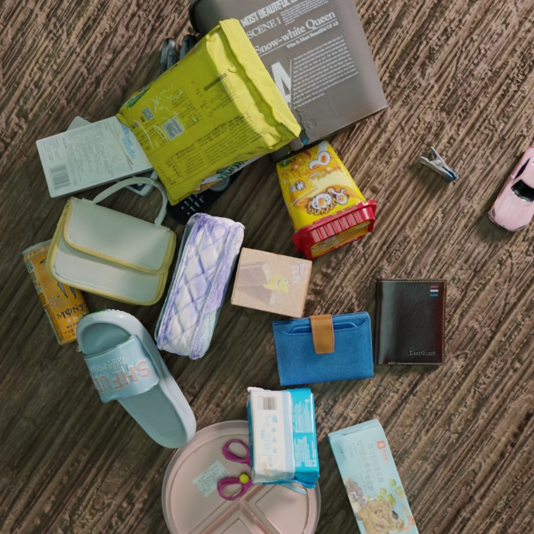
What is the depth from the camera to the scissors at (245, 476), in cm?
98.7
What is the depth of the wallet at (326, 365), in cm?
97.7
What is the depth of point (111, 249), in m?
0.95
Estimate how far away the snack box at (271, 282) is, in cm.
96.6
